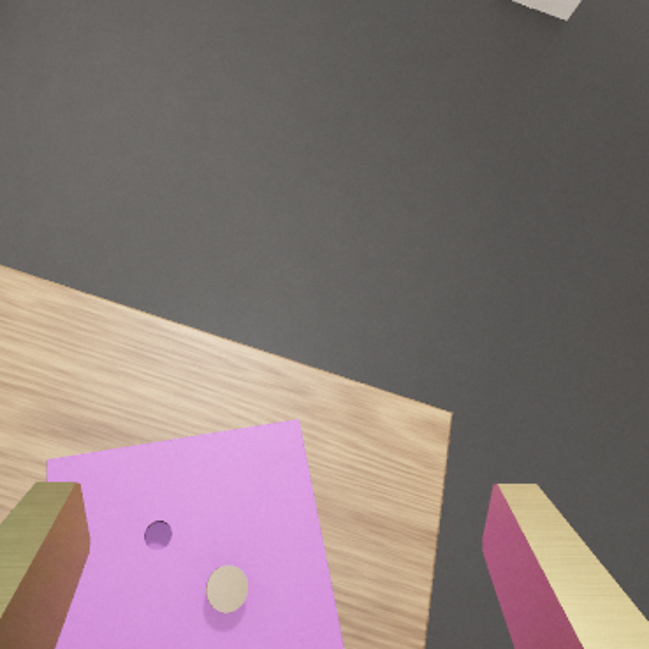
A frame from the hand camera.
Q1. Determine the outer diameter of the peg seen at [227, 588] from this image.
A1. 0.020 m

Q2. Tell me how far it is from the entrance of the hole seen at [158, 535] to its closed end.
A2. 0.011 m

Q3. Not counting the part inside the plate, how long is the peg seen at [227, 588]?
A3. 0.009 m

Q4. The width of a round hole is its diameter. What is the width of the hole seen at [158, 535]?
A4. 0.014 m

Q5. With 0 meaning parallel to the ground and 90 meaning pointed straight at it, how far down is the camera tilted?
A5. 63 deg

